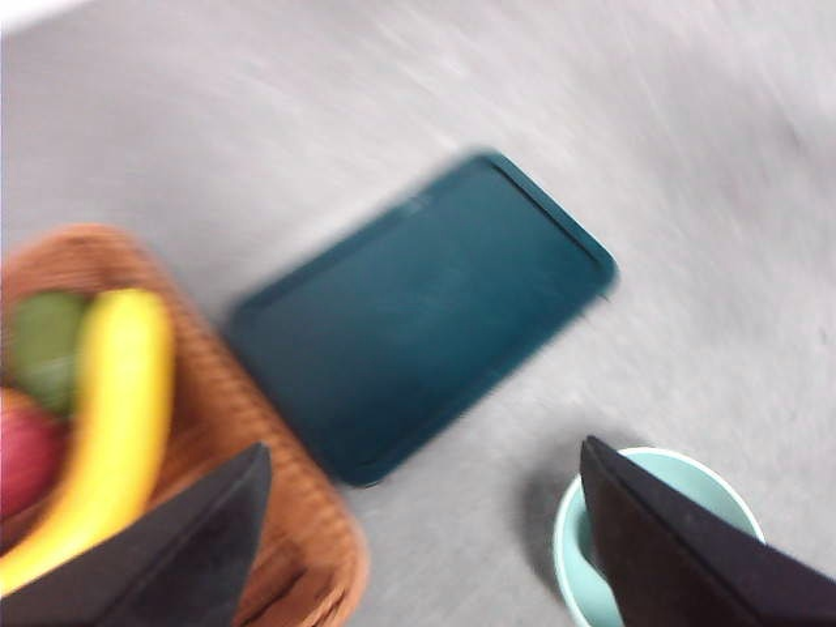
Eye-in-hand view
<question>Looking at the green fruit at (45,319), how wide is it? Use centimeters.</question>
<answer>3.6 centimeters</answer>
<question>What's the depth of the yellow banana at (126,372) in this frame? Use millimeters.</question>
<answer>341 millimeters</answer>
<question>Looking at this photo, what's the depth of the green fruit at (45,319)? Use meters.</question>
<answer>0.351 meters</answer>
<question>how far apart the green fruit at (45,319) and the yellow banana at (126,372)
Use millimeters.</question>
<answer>62 millimeters</answer>
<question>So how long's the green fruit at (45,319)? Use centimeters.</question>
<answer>6.7 centimeters</answer>
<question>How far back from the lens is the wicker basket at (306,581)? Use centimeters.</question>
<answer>33.2 centimeters</answer>
